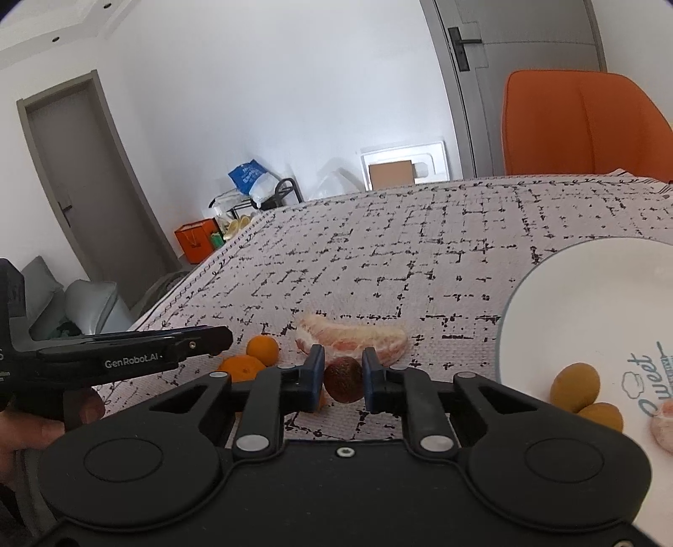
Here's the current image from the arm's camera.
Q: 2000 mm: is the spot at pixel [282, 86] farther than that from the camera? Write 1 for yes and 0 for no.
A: 0
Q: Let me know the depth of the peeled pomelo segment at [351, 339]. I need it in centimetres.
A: 19.9 cm.
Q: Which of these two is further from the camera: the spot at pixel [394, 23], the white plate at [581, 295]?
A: The spot at pixel [394, 23].
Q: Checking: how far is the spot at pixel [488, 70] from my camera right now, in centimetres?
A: 112.6 cm.
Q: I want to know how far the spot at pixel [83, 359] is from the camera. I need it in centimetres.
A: 10.8 cm.
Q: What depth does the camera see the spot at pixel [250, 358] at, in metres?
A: 0.198 m.
